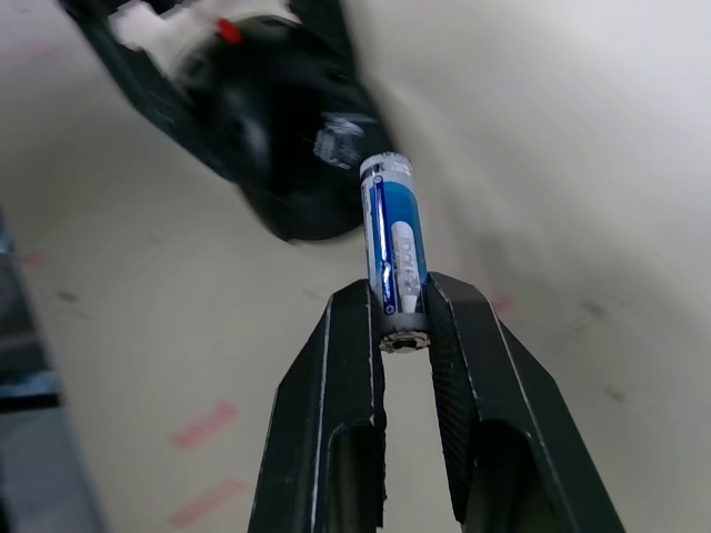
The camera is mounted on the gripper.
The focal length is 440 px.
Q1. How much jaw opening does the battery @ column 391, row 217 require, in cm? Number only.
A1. 1.3

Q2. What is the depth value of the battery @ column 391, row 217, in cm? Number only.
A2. 10.5

